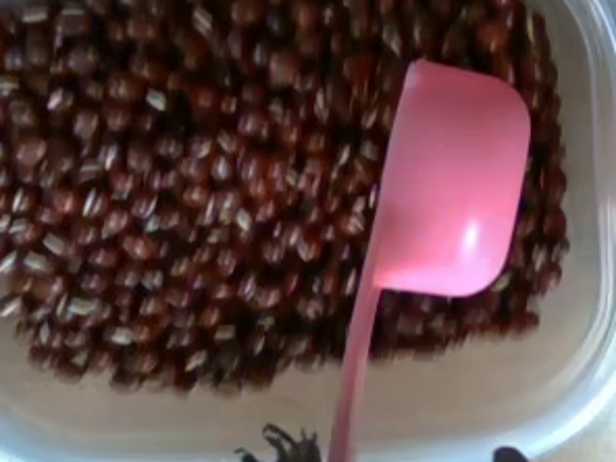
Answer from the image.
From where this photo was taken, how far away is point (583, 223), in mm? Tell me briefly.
From where the picture was taken, point (583, 223) is about 186mm away.
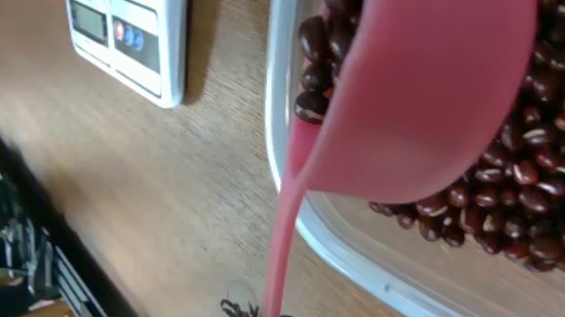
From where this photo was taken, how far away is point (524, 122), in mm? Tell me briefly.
From where the picture was taken, point (524, 122) is about 119mm away.
